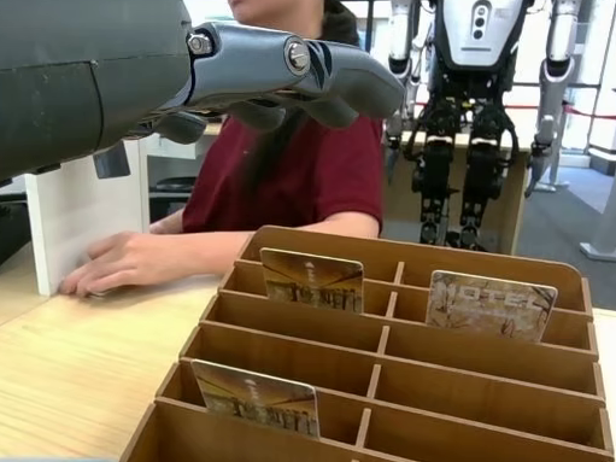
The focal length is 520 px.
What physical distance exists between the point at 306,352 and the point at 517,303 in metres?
0.103

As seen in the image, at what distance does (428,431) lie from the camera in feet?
0.751

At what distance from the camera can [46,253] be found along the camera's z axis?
0.527 metres

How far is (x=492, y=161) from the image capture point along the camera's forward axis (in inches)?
83.70

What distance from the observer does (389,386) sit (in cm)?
25.4

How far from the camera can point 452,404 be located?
24.8 centimetres

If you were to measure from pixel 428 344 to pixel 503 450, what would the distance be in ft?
0.207

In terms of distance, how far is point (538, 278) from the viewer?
297mm

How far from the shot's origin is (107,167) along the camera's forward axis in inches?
20.48

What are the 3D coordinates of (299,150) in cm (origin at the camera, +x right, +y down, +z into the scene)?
(-1.5, -12.4, 81.3)

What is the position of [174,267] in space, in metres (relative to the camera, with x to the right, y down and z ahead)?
(-0.152, 0.041, 0.577)

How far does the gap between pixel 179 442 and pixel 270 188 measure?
0.627 meters

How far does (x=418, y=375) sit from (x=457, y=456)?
3.8 cm

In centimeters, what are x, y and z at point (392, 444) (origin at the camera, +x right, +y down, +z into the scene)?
(3.8, 9.6, 23.4)

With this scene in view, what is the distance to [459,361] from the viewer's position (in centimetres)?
26.9

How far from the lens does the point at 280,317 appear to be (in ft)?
0.961

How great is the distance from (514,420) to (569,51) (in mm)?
2014

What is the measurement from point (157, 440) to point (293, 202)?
1.993ft
